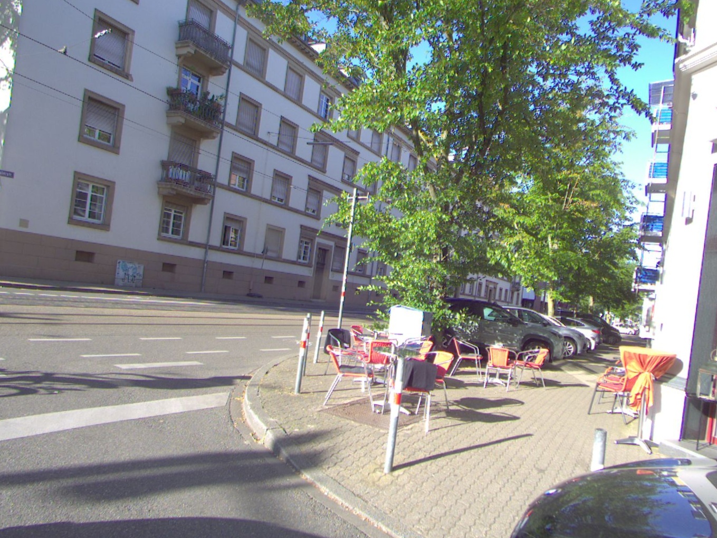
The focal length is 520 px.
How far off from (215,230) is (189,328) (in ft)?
52.6

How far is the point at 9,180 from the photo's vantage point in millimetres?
19554

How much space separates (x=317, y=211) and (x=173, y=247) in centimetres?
1230

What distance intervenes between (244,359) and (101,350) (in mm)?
2410

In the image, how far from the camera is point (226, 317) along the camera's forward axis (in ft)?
55.3

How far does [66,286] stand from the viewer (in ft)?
65.7

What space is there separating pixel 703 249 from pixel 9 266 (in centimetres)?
2171

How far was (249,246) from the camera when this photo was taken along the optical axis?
30.4 metres

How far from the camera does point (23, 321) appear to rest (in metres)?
10.5

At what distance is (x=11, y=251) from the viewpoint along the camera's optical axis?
19.7 m

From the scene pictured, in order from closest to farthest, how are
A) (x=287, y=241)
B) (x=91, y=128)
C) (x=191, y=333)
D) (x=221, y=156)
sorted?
(x=191, y=333) < (x=91, y=128) < (x=221, y=156) < (x=287, y=241)

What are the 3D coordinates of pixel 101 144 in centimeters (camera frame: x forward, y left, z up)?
(2232, 1063, 492)

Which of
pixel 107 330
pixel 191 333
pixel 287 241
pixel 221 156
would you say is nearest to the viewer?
pixel 107 330

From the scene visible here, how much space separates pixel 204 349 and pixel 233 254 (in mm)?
19717

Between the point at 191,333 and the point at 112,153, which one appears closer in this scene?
the point at 191,333

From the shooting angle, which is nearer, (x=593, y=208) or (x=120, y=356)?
(x=120, y=356)

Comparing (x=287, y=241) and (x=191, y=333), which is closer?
(x=191, y=333)

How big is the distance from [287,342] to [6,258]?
509 inches

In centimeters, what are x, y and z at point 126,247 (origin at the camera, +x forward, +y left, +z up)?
(2374, 1031, 89)

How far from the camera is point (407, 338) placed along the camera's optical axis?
1023 cm

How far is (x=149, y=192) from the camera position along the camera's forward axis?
24.5 meters

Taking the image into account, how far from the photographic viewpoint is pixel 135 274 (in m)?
23.8

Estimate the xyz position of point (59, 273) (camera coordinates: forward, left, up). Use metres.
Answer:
(21.27, 11.84, -0.18)
